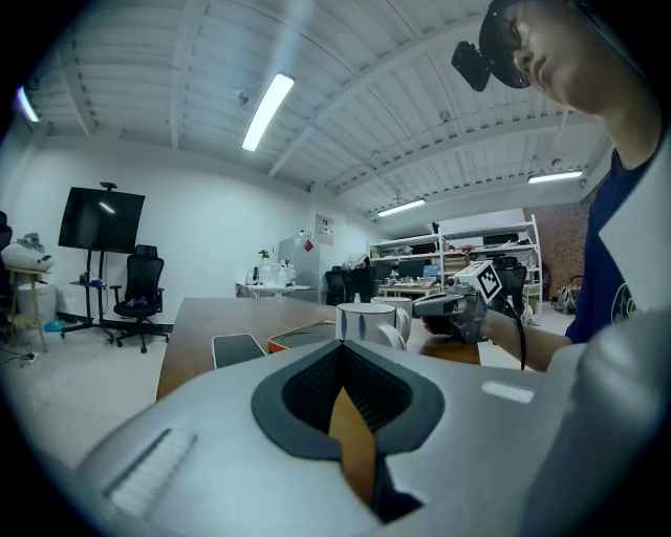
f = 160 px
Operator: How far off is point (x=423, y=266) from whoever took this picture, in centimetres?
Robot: about 245.2 cm
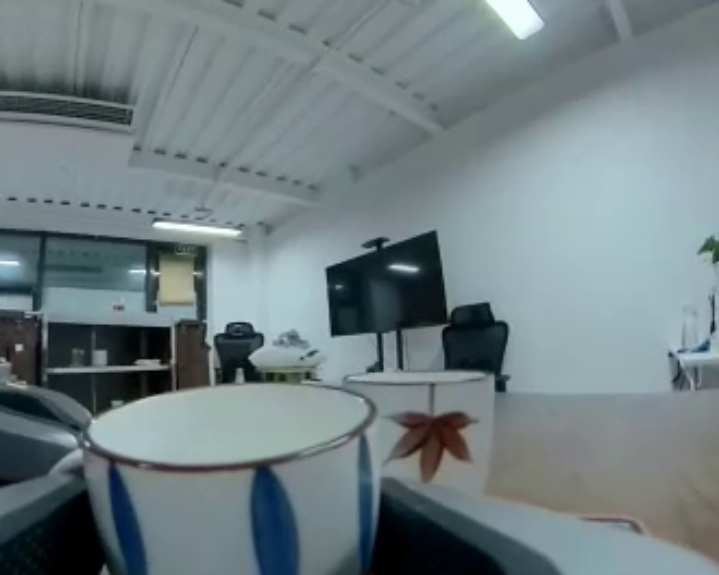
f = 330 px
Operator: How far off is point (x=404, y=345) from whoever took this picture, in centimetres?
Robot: about 306.0 cm
